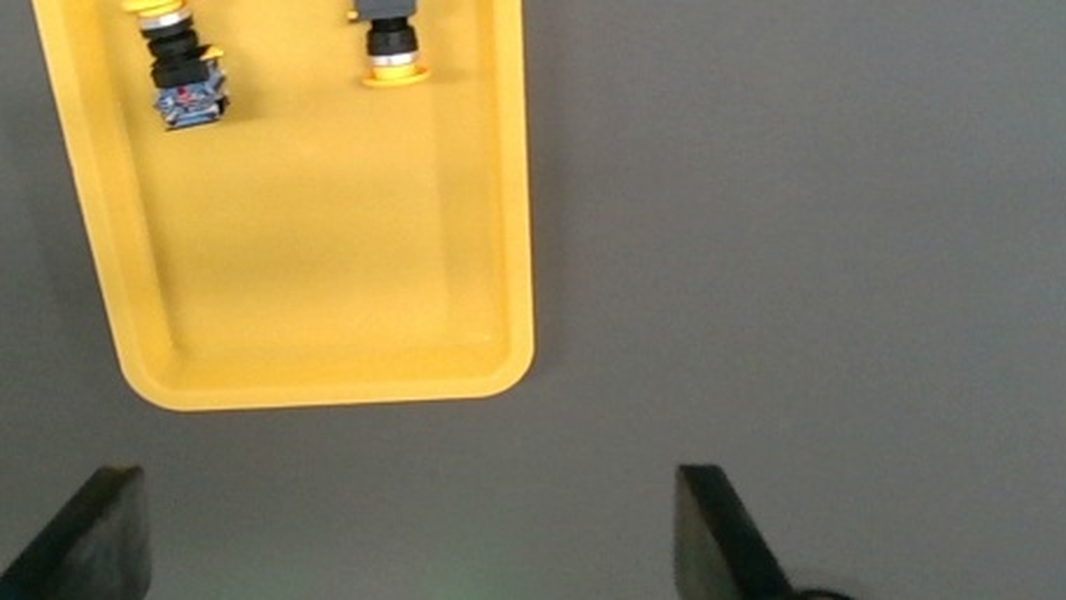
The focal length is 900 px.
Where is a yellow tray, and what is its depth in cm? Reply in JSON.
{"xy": [320, 247], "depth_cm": 58.0}
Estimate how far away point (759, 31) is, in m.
0.528
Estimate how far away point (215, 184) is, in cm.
56.2
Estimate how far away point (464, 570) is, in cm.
68.1
